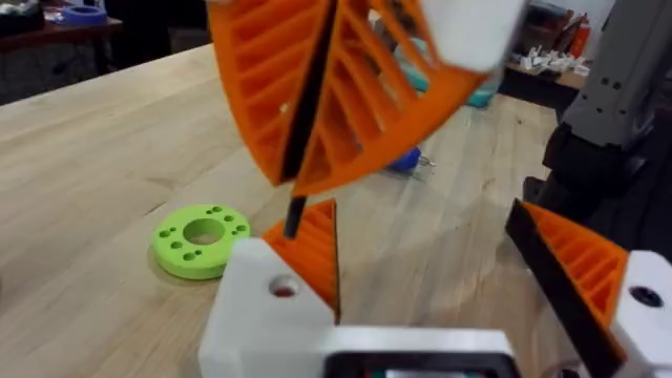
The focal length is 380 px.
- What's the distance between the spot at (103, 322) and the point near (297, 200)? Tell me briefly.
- Somewhere around 24.6 centimeters.
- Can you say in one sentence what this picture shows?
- A gripper with orange ribbed fingers and white mounts is held over a light wooden table where a round green part with holes is lying.
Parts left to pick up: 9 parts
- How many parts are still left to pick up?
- 9 parts
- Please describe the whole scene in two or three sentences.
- Orange ribbed gripper fingers on white mounts fill much of the view above a light wooden tabletop. A bright green ring-shaped part with several holes lies on the table, and something blue is partly hidden behind the gripper. The background is cluttered, with a roll of blue tape at the upper left and assorted items at the upper right.
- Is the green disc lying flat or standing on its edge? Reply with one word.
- Flat
